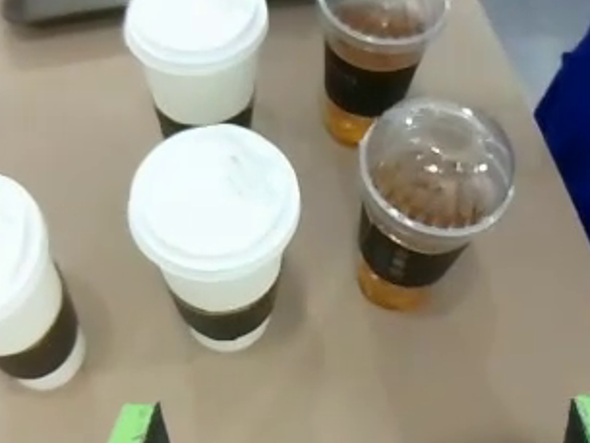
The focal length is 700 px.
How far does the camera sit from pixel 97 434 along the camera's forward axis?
454 mm

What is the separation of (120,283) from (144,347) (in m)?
0.054

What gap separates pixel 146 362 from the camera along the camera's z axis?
0.481 metres

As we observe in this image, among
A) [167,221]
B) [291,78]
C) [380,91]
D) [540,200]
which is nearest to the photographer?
[167,221]

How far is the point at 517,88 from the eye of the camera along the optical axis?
0.622 metres

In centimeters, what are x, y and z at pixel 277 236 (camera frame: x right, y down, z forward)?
(-0.9, 0.8, 35.2)

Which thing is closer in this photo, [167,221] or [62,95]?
[167,221]

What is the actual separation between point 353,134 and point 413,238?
191 millimetres

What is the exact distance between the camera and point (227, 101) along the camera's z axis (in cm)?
45.2

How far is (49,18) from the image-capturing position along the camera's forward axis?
1.979ft

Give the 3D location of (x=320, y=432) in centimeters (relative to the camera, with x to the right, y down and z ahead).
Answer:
(1.5, 14.2, 46.0)

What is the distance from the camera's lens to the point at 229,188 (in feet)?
1.171

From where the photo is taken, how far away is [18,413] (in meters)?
0.457

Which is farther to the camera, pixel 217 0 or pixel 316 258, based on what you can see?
pixel 316 258

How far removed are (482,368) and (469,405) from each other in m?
0.030

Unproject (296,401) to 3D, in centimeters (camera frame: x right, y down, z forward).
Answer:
(0.0, 12.3, 47.2)

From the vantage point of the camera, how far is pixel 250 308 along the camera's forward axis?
41.4 centimetres

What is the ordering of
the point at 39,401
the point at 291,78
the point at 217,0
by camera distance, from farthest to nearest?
the point at 291,78 > the point at 39,401 > the point at 217,0

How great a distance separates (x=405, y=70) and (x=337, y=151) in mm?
112

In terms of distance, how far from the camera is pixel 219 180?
359mm

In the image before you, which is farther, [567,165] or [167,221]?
[567,165]

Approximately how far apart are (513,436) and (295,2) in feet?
1.453

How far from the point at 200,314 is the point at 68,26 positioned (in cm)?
36.6
